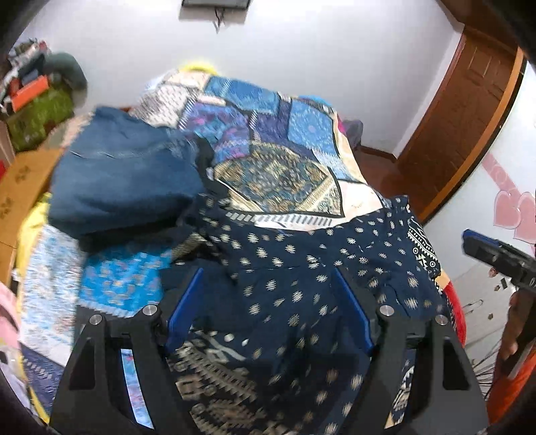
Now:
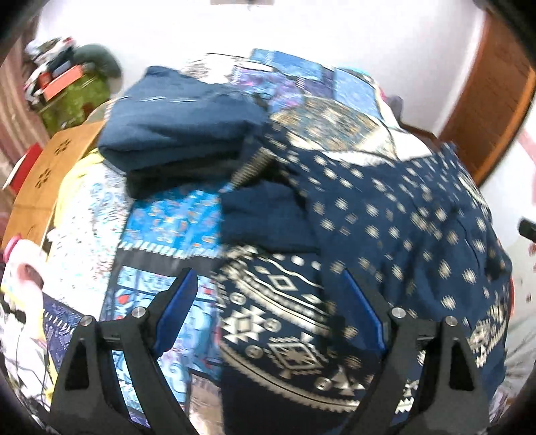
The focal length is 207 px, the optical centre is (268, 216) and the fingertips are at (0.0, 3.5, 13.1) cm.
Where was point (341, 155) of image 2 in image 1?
[280, 218]
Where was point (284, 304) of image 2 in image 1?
[220, 373]
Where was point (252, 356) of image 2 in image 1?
[198, 412]
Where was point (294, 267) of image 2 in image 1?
[227, 344]
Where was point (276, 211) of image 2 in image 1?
[209, 290]
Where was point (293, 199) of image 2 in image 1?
[225, 278]
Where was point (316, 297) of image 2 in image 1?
[246, 369]
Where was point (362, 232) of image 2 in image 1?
[287, 317]
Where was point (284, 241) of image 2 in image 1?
[216, 322]
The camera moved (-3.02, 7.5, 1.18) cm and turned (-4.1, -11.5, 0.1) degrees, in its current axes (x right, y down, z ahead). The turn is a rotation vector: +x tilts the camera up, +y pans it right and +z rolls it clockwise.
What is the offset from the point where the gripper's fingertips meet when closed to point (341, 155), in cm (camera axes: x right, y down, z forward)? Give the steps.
In image 1: (280, 218)
Lens distortion: too large to triangulate
Depth ~ 29.5 cm
Right of the camera ~ 11.3 cm
Down from the camera ~ -9.4 cm
Offset = (right, down, depth) - fingertips = (11.3, -9.4, 29.5) - (0.0, 3.5, 13.1) = (11.3, -12.9, 16.4) cm
Is that point where the fingertips would close? no
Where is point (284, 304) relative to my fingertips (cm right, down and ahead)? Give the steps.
In image 1: (220, 373)
Lens distortion: too large to triangulate
Depth ~ 17.1 cm
Right of the camera ~ 1.5 cm
Down from the camera ~ 7.8 cm
Offset = (right, down, depth) - fingertips = (1.5, 7.8, 17.1) - (0.0, 3.5, 13.1) = (1.5, 4.3, 4.0) cm
Is that point where the fingertips would close? no
